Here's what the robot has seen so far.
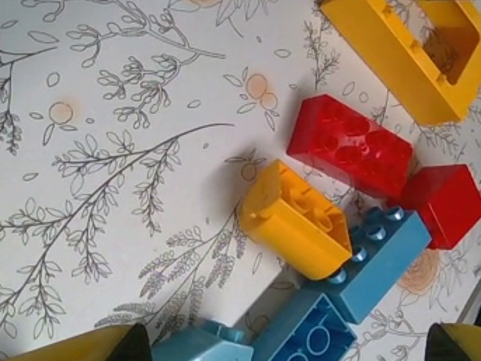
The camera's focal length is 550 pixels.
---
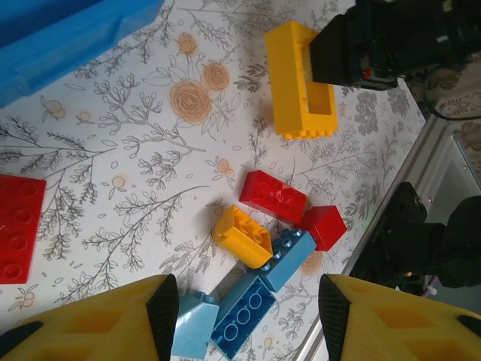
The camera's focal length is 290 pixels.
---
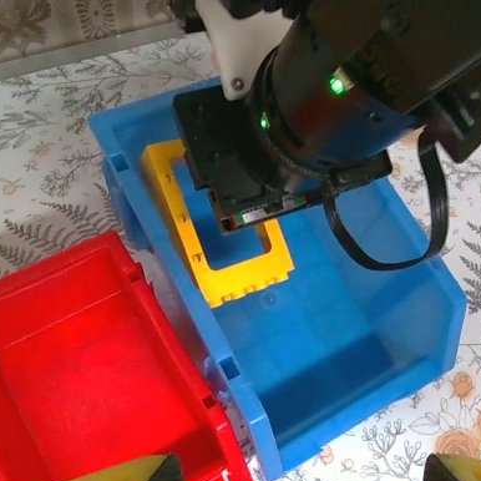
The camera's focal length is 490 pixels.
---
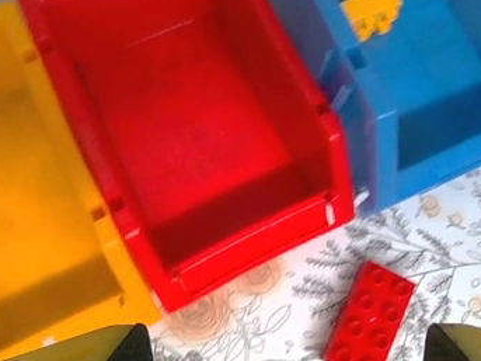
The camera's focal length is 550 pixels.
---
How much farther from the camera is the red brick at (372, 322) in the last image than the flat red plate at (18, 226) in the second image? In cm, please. 13.8 centimeters
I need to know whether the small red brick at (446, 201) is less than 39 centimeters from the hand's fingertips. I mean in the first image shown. Yes
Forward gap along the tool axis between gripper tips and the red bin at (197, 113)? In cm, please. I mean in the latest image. 25.8 centimeters
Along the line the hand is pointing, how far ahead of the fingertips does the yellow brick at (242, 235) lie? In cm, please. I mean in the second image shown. 12.5 centimeters
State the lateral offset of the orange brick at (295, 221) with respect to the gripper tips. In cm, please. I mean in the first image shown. 0.5 centimeters to the right
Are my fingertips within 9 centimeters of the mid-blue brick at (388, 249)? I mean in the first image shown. No
